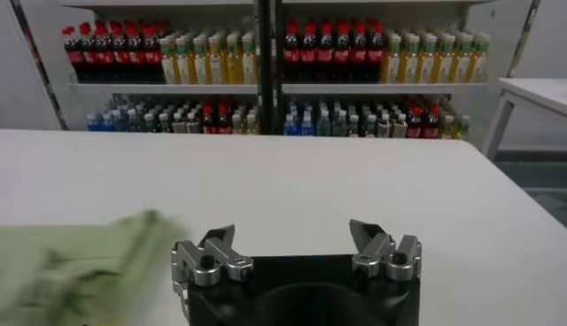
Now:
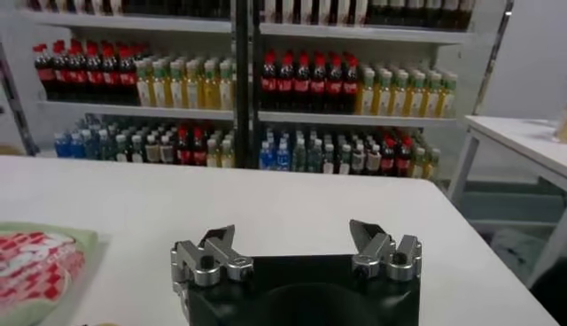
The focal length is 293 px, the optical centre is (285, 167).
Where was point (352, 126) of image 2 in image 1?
[376, 95]
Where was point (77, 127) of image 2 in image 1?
[107, 107]
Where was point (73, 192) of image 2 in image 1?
[119, 161]
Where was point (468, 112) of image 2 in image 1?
[502, 74]
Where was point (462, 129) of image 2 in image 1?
[495, 94]
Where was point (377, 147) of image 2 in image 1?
[403, 116]
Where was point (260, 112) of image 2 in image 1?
[283, 85]
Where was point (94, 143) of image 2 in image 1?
[124, 123]
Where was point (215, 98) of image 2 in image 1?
[238, 72]
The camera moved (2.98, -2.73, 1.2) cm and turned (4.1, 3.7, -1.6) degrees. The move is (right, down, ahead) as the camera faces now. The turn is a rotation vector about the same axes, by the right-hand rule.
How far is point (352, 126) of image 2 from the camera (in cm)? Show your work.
Same point in image 1: (376, 95)
Lens distortion: small
Corrected for the turn = (376, 95) rotated by (-4.1, -3.7, 1.6) degrees = (356, 120)
Parallax in y = 120 − 126 = -6 px, too small to triangulate
Depth ≈ 155.8 cm
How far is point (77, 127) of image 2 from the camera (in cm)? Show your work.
Same point in image 1: (107, 107)
Lens distortion: small
Corrected for the turn = (107, 107) rotated by (-4.1, -3.7, 1.6) degrees = (84, 121)
Parallax in x = 84 − 77 = 7 px, too small to triangulate
Depth ≈ 145.4 cm
